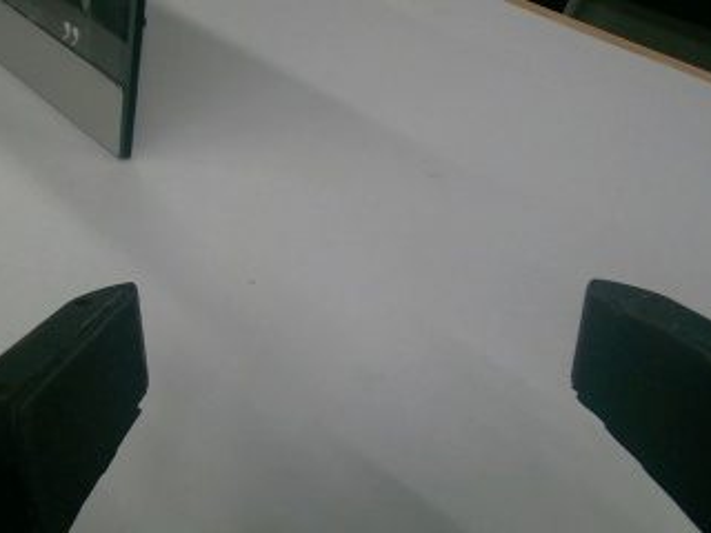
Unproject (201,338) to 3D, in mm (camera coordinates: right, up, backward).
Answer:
(-47, -22, -144)

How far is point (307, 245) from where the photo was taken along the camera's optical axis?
181mm

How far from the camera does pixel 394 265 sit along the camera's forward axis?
18.5 cm

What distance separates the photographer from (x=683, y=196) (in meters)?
0.267

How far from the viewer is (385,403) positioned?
146mm

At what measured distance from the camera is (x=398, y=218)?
0.664 ft

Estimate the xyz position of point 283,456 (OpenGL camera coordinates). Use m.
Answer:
(-0.020, -0.051, -0.128)

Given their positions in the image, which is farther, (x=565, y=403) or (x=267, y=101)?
(x=267, y=101)

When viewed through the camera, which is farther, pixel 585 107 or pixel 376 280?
pixel 585 107

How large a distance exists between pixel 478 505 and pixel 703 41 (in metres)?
1.782

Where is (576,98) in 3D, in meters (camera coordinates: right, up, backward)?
(0.139, 0.107, -0.317)

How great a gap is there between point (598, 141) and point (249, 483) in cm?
26.6

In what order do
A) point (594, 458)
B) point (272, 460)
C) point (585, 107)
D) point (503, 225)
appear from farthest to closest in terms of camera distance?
point (585, 107) → point (503, 225) → point (594, 458) → point (272, 460)

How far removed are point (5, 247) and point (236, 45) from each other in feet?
0.570

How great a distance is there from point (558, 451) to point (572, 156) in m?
0.174

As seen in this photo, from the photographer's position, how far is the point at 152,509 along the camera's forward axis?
0.366ft

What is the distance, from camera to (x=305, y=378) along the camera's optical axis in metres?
0.145

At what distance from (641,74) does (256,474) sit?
0.390 m

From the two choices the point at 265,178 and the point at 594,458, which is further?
the point at 265,178

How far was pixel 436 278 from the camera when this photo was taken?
0.185 metres

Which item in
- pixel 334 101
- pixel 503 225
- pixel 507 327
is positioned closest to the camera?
pixel 507 327

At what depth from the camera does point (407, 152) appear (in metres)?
0.236

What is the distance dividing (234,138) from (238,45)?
0.286ft
